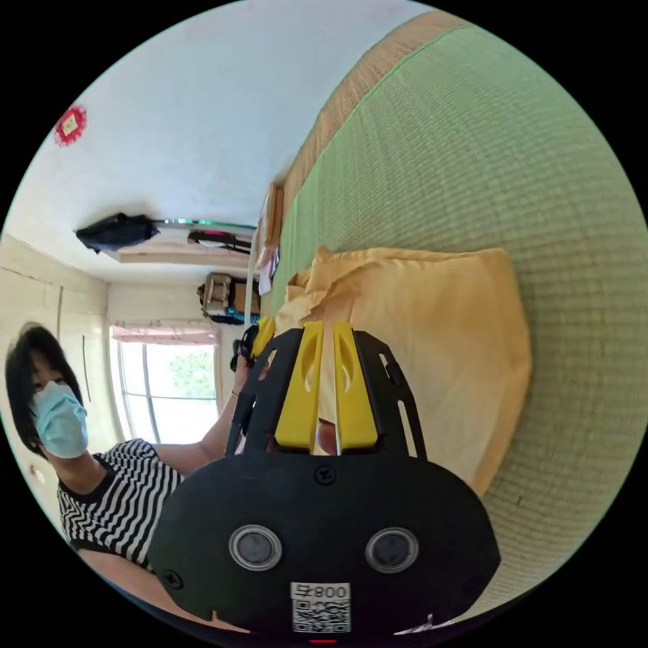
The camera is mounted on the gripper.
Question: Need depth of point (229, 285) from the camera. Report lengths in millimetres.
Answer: 2333 mm.

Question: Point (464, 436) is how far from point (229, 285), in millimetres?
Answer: 2725 mm.

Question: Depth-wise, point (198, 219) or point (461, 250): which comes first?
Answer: Point (461, 250).

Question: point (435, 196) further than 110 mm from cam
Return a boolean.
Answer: True

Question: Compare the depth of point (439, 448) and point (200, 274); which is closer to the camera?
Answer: Point (439, 448).

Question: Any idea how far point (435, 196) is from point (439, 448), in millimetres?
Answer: 230 mm.

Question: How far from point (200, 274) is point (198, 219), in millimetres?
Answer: 1474 mm.

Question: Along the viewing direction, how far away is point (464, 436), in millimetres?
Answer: 108 mm.

